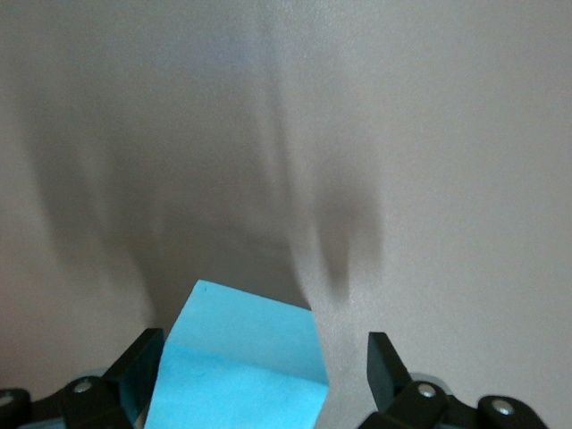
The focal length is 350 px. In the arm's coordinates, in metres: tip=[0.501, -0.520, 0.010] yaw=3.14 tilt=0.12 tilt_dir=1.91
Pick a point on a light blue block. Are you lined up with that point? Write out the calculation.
Light blue block: at (237, 365)
Spot straight below the gripper: (267, 349)
Gap right in the image ~ -0.008 m
Gap up in the image ~ 0.022 m (measured in the arm's xy plane; from this camera angle, the point appears below the landing spot)
Image right, in the arm's axes = (cos(yaw), sin(yaw)) = (cos(3.14), sin(3.14)) = (-1.000, 0.002)
Image up, in the arm's axes = (-sin(yaw), cos(yaw)) = (-0.002, -1.000)
Move = gap right * image right + gap up * image up = -0.008 * (-1.000, 0.002) + 0.022 * (-0.002, -1.000) = (0.008, -0.022) m
Target = tip + move = (0.501, -0.520) + (0.008, -0.022) = (0.509, -0.542) m
Distance to move = sqrt(0.008**2 + (-0.022)**2) = 0.023 m
Lined up (within 0.02 m)? 0.023 >= 0.02, so no
